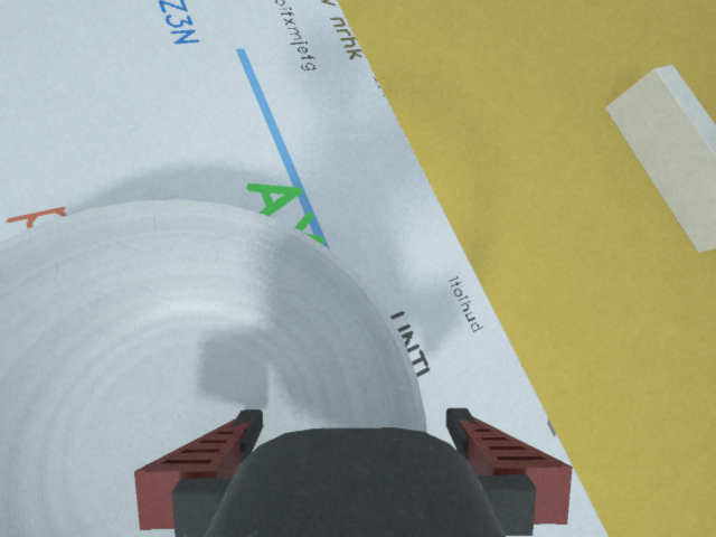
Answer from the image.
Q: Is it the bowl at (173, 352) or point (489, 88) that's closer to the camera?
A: Going with the bowl at (173, 352).
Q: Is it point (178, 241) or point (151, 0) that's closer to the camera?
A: Going with point (178, 241).
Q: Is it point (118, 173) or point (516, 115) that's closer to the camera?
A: Going with point (118, 173).
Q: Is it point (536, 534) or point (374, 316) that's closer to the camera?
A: Going with point (374, 316).
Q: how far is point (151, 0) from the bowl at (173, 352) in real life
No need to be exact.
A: Estimated: 8 inches.
